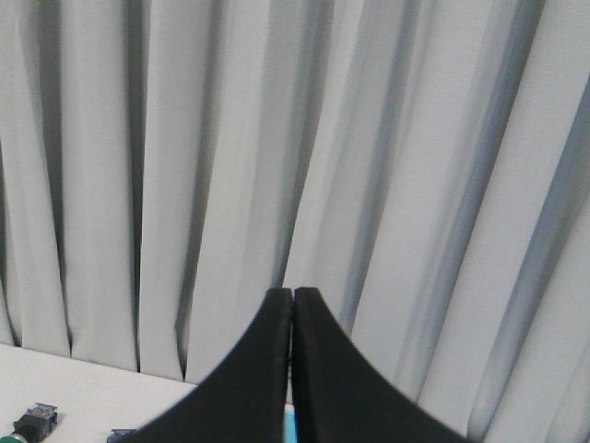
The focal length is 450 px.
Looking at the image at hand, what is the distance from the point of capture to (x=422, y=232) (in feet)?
1.91

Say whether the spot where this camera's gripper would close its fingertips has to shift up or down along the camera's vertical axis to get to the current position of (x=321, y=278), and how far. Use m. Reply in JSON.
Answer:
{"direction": "down", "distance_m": 0.063}

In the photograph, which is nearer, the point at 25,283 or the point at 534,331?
the point at 534,331

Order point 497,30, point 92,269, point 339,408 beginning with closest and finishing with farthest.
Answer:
point 339,408, point 497,30, point 92,269

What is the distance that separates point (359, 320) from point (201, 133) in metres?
0.34

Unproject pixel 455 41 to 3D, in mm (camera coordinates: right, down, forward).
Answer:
(174, -188, 502)

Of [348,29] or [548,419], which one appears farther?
[548,419]

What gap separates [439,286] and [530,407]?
224 mm

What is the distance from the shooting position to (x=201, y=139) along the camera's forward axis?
2.007ft

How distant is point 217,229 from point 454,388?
0.42 metres

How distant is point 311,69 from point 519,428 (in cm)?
60.3

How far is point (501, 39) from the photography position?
0.50m

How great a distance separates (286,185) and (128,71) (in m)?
0.25

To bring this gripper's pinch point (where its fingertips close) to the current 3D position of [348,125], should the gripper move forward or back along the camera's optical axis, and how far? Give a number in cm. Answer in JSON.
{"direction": "forward", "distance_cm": 44.1}

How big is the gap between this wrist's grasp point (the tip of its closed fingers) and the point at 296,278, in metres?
0.52

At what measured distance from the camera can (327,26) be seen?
0.55 metres

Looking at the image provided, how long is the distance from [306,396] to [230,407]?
0.055 feet

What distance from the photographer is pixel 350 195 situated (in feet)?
1.96

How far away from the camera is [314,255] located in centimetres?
61.7

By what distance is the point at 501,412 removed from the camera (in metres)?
0.69

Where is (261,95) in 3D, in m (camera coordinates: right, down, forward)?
(-0.045, -0.140, 0.543)

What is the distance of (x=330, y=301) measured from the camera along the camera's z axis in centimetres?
66.0

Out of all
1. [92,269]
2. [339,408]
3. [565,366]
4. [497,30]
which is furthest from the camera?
[92,269]

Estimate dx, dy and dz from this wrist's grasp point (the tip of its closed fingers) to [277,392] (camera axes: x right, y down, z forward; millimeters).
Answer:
(-4, -4, -48)

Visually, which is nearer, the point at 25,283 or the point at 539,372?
the point at 539,372

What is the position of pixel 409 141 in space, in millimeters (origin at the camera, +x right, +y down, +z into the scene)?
(137, -86, 557)

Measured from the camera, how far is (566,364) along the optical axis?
613 mm
